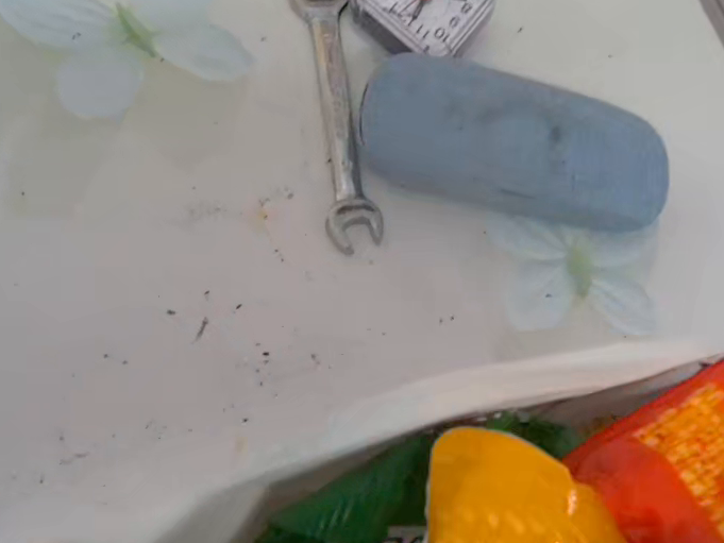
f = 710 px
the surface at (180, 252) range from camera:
339 millimeters
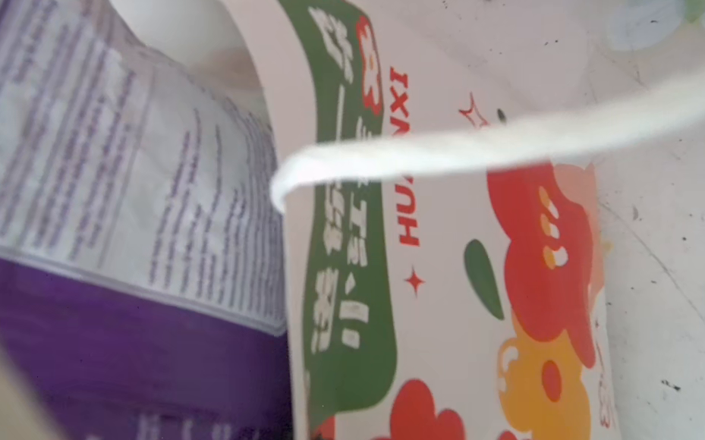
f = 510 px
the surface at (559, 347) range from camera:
194 millimeters
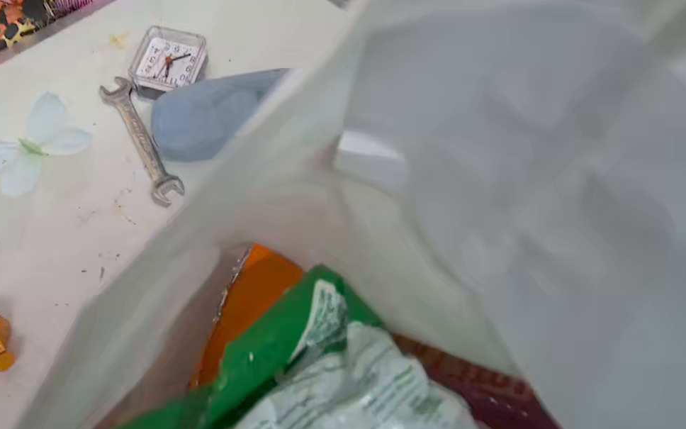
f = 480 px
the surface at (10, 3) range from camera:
455 millimeters
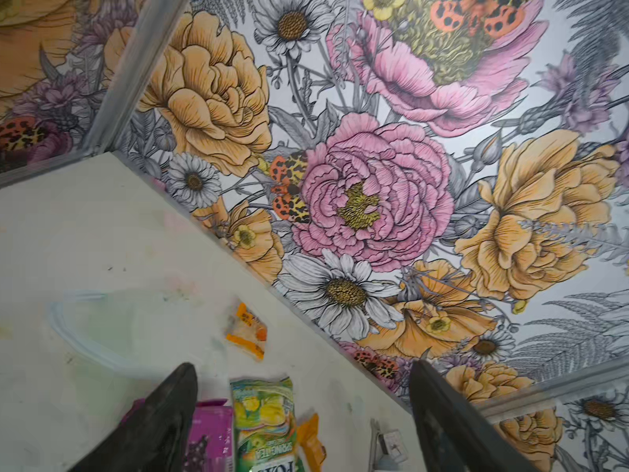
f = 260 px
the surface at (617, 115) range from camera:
458 millimeters
